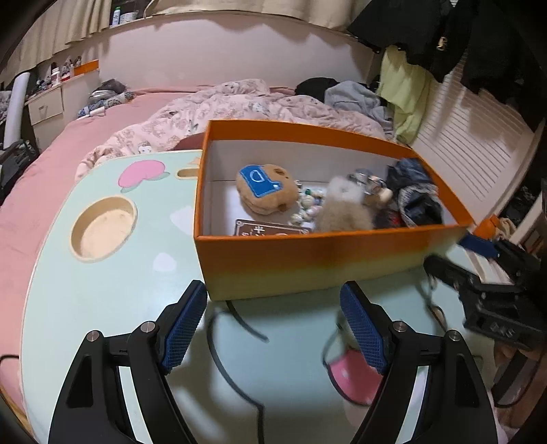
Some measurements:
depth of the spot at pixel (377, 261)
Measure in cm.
12.8
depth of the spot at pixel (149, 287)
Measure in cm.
12.6
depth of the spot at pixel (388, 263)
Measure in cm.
13.4
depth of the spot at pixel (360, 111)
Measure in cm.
96.6
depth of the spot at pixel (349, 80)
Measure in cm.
103.6
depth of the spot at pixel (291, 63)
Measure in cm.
98.8
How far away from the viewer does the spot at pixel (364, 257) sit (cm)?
11.8
